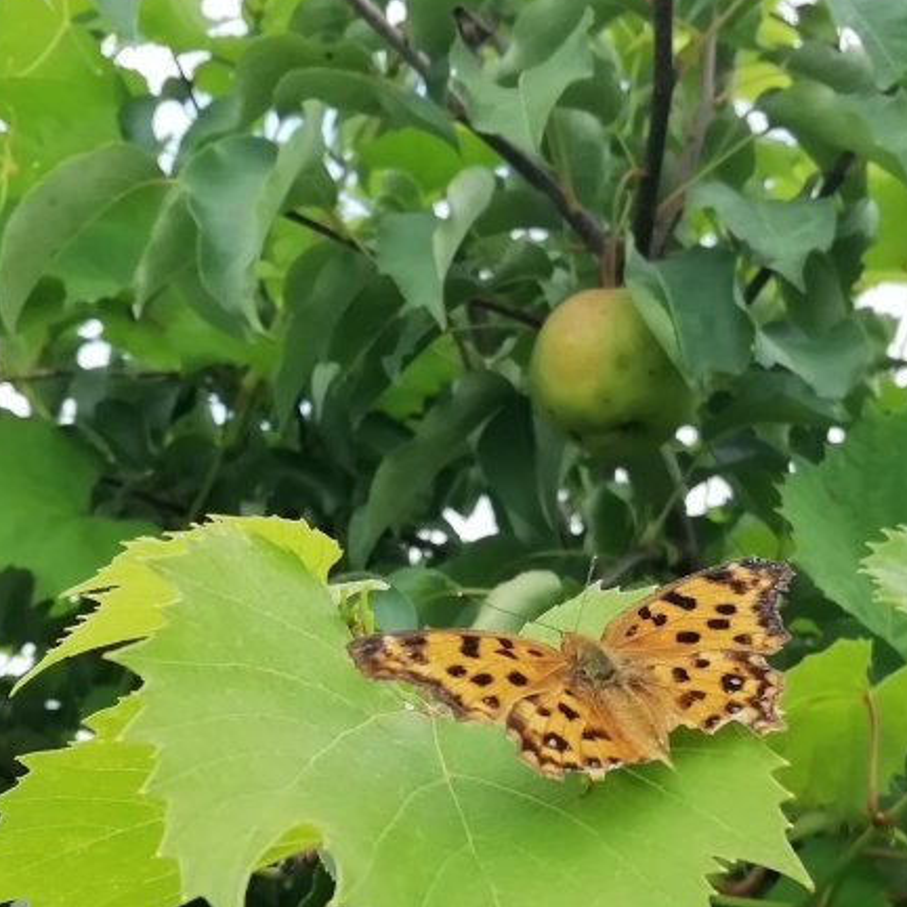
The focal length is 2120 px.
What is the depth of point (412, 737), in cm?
36.7
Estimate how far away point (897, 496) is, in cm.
53.6
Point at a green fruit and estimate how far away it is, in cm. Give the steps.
Position in the image: (605, 376)
Edge pixels: (561, 303), (651, 448)
Apparent span = √((651 − 561)² + (448 − 303)²) = 171 px
Actual span ≈ 4.5 cm
Distance = focal length × actual span ÷ apparent span = 2120 × 4.5 ÷ 171 = 55.8 cm
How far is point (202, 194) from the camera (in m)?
0.562
